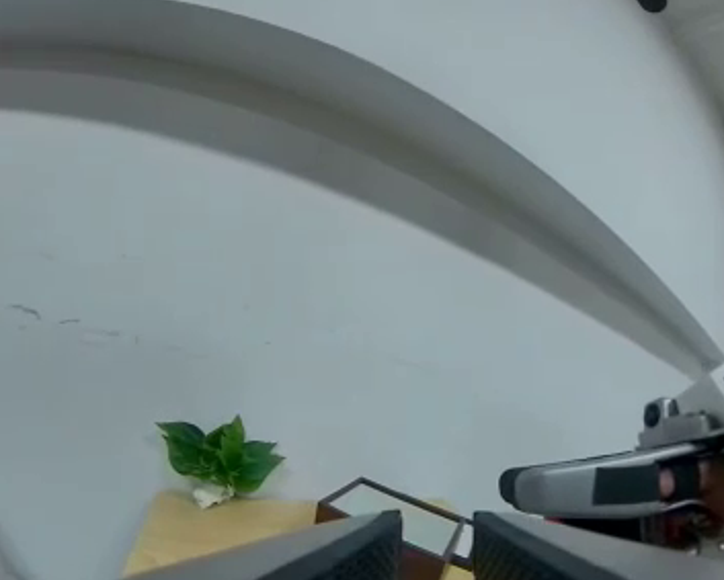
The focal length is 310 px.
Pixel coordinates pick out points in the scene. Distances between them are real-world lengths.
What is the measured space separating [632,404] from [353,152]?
4.266 feet

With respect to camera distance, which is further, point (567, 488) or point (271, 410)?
point (271, 410)

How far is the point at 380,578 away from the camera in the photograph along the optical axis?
0.247 ft

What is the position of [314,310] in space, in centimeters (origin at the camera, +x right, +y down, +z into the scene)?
(-8.8, 3.7, 58.9)

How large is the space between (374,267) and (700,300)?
134.8 cm

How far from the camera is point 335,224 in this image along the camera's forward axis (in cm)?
61.3

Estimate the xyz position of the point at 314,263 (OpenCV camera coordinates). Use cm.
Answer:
(-8.7, -5.0, 59.7)

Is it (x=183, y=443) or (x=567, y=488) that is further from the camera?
(x=183, y=443)

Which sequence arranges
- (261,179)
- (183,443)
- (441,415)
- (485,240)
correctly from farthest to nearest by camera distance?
1. (485,240)
2. (441,415)
3. (261,179)
4. (183,443)

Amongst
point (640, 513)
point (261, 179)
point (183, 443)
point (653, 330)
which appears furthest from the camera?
point (653, 330)

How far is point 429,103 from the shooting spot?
514 millimetres

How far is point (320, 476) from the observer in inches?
21.89

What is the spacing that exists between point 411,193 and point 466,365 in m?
0.401

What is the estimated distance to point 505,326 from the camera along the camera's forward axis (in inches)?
27.52

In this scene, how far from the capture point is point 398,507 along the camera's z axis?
1.412 feet

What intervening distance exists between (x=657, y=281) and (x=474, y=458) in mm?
810

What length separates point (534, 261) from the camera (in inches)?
29.16

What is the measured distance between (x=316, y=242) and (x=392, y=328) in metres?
0.222

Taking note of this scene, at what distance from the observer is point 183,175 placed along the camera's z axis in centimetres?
55.0

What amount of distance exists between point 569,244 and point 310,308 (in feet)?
2.388

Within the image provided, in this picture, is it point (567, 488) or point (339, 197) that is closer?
point (567, 488)

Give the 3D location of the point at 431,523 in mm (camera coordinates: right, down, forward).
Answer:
(93, 359, 381)

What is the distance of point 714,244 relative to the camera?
918 millimetres
